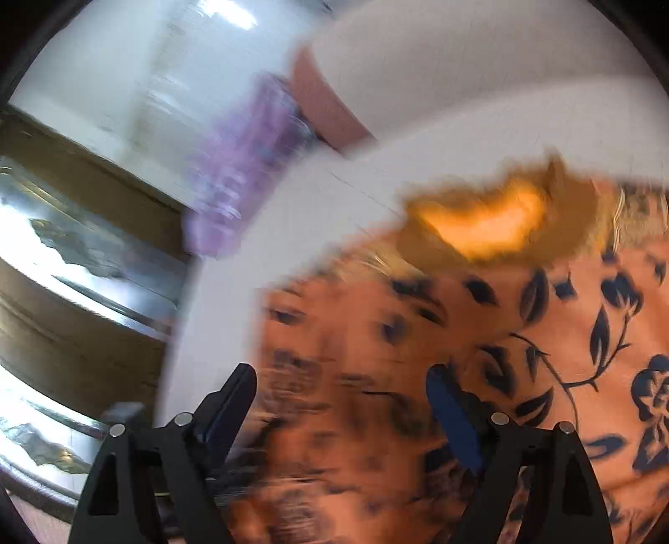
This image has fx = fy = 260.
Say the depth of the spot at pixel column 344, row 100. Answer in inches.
about 11.7 in
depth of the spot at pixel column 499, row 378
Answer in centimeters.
about 11.0 cm
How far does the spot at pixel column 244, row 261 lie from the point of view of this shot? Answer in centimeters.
about 44.1 cm
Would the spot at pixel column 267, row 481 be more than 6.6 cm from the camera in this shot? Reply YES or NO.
YES
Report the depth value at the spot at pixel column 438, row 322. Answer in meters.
about 0.151 m
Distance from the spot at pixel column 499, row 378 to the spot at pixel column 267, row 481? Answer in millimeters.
about 183 mm
